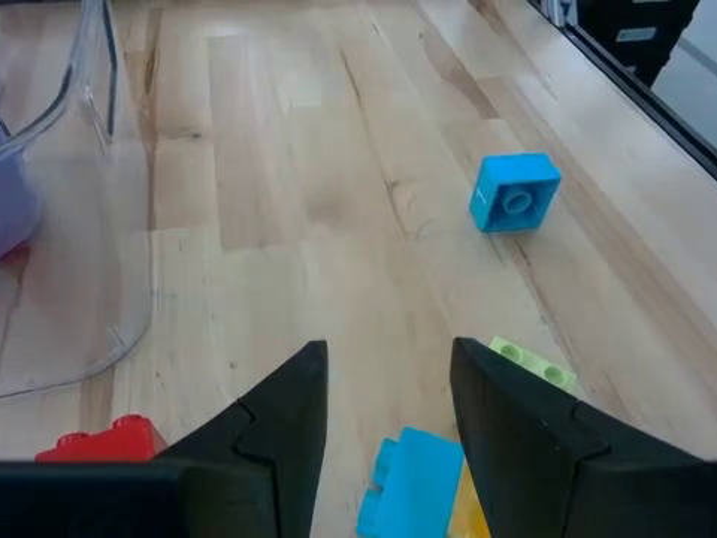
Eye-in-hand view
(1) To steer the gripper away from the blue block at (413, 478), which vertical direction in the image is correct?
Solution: Up.
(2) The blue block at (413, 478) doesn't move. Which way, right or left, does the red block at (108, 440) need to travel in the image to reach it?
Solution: Right.
